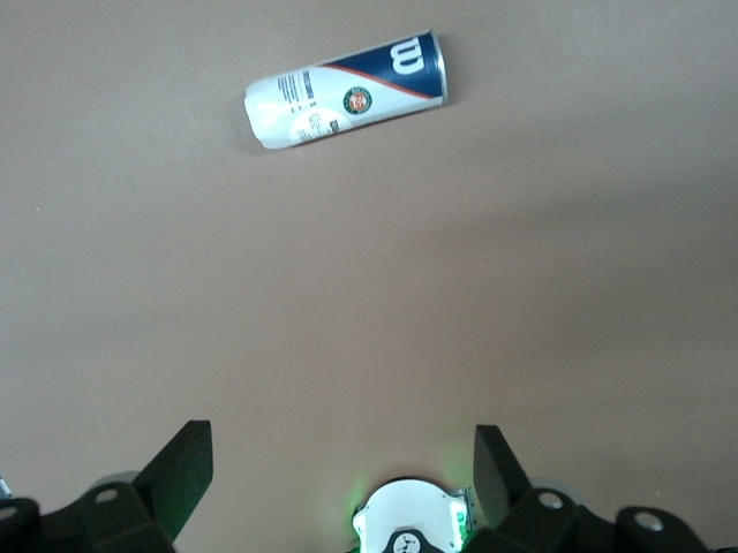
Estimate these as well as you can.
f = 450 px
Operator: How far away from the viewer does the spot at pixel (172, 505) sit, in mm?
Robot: It's roughly 120 mm from the lens.
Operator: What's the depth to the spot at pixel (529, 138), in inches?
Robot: Roughly 21.3 in.
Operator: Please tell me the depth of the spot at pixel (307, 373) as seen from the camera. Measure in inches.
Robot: Roughly 25.8 in.
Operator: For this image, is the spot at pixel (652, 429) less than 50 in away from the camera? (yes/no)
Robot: Yes.
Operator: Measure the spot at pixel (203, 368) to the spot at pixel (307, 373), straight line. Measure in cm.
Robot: Around 15.3 cm.
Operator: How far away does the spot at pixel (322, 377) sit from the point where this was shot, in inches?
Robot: Its depth is about 25.9 in.
